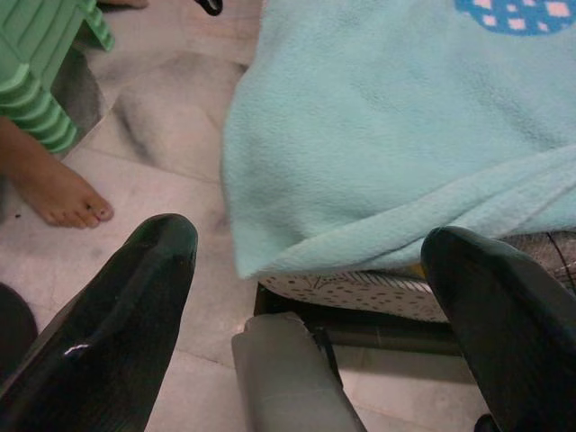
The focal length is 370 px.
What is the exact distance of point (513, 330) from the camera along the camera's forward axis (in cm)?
6.6

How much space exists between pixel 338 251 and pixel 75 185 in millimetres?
611

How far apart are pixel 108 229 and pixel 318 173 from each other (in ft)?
1.912

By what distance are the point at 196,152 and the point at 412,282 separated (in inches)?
22.91

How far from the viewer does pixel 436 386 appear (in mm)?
584

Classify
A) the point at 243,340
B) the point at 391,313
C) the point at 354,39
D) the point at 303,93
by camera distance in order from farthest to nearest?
1. the point at 391,313
2. the point at 243,340
3. the point at 354,39
4. the point at 303,93

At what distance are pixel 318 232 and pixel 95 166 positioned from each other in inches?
25.67

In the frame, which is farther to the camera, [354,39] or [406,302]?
[406,302]

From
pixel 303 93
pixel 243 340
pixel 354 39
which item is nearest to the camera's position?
pixel 303 93

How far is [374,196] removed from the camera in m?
0.215

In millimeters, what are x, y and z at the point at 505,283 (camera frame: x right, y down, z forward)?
(40, 13, 69)

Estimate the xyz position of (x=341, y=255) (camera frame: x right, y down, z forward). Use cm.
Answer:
(2.8, 2.4, 21.2)

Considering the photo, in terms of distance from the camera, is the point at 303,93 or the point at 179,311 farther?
the point at 303,93

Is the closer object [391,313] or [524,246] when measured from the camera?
[524,246]

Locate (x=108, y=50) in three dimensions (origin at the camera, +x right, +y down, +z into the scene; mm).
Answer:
(-422, -374, 834)

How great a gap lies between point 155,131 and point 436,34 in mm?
624

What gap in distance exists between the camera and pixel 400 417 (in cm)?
56.1

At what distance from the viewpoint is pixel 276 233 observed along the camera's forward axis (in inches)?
9.03

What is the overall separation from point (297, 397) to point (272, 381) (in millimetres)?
23

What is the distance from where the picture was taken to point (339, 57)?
256mm

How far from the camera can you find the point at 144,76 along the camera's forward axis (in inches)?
32.09

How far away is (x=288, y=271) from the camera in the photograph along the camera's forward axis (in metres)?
0.223

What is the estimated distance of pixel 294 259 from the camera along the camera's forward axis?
22.0 centimetres
